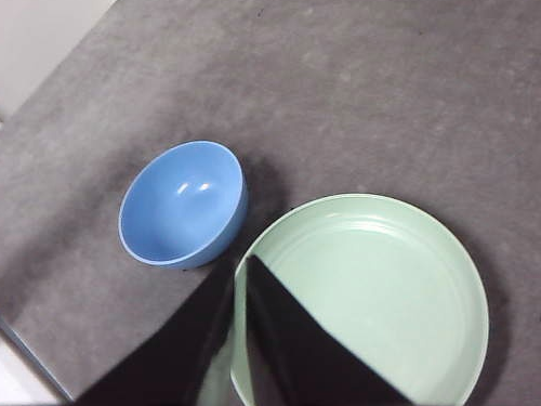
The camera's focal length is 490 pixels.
- how far left-right is the blue bowl seen at (182,213) relative to the hand
Roughly is fine.
- Left 59 mm.
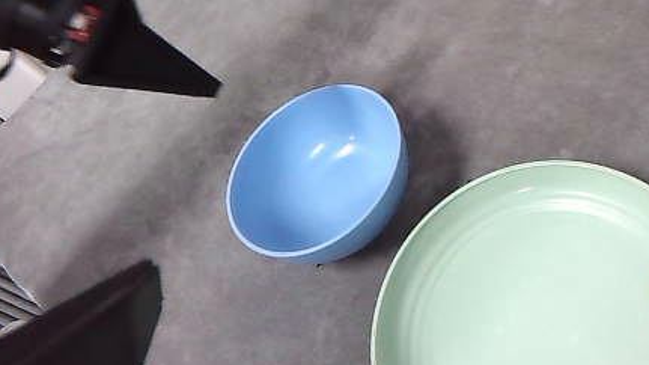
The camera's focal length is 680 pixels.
- how far left-right is the green plate seen at (523,361) relative to the hand
Roughly is fine.
- Right 63 mm.
